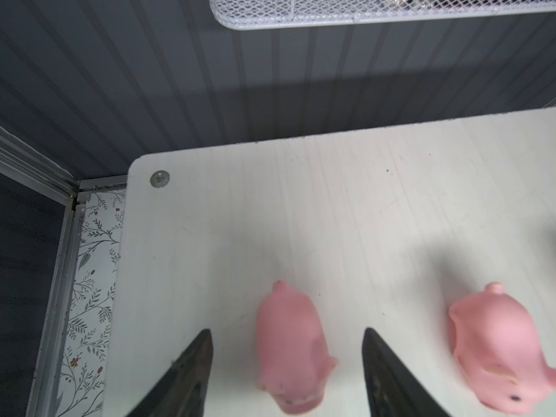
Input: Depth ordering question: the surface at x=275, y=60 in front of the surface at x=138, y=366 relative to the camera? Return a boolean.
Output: false
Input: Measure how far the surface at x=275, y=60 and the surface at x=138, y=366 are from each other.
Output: ~15.5 in
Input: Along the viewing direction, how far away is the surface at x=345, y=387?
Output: ~4.3 in
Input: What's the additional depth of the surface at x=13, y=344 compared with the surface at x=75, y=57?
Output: ~3.7 in
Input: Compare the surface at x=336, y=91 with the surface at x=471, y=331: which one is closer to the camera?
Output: the surface at x=471, y=331
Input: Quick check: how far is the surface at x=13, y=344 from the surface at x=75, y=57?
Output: ~18.3 in
